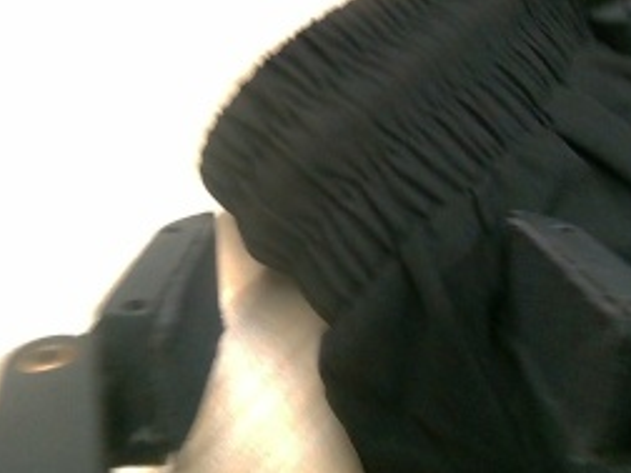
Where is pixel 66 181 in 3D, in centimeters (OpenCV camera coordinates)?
(-6.6, -1.5, 14.2)

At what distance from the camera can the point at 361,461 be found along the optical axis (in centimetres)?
10.8

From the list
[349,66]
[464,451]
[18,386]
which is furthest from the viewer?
[349,66]

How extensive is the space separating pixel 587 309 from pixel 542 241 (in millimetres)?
18

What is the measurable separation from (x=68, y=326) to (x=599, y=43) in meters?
0.191

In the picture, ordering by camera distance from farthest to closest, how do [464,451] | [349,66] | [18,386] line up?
[349,66] > [464,451] > [18,386]

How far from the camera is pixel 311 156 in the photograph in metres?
0.130

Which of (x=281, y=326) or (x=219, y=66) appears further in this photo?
(x=219, y=66)

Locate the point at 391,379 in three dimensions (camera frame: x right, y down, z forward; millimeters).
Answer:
(16, 31, 118)

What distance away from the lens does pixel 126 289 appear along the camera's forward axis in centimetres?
7.8

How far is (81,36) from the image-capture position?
165mm

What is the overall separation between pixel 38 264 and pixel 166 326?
0.075 metres

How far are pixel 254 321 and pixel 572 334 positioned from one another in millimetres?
71

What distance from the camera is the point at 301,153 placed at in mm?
129

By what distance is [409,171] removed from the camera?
140mm

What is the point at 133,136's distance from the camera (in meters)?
0.153

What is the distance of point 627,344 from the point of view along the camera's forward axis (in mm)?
68

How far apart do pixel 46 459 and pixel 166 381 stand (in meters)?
0.020

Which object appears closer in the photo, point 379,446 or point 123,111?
point 379,446

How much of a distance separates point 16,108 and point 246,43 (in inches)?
2.86

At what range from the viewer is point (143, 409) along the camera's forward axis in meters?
0.073

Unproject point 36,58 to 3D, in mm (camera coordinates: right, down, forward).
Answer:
(-83, -53, 157)
